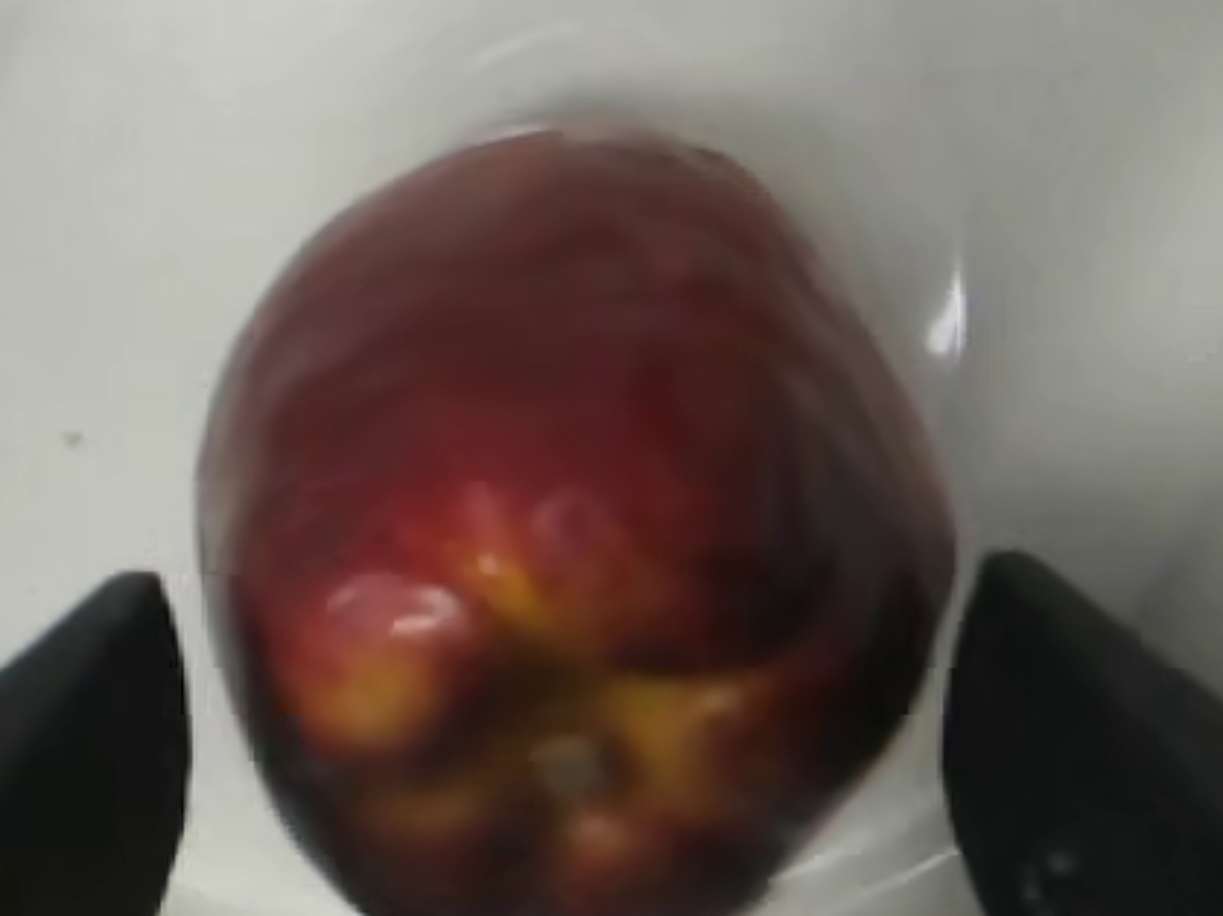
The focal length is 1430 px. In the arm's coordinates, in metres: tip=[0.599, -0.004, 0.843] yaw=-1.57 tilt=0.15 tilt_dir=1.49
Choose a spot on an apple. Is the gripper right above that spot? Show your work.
Apple: at (576, 538)
Spot straight below the gripper: (573, 682)
Offset right in the picture ≈ 0.002 m
Offset up in the picture ≈ 0.026 m
Picture right, in the arm's axes = (cos(yaw), sin(yaw)) = (cos(-1.57), sin(-1.57)) = (0.001, -1.000)
Picture up, in the arm's axes = (-sin(yaw), cos(yaw)) = (1.000, 0.001)
Move = offset right × picture right + offset up × picture up = 0.002 × (0.001, -1.000) + 0.026 × (1.000, 0.001) = (0.026, -0.002) m
Goal = tip + move = (0.599, -0.004) + (0.026, -0.002) = (0.625, -0.006) m
Length of the move = √(0.026² + (-0.002)²) = 0.026 m
Lined up (within 0.02 m)? 0.026 ≥ 0.02, so no
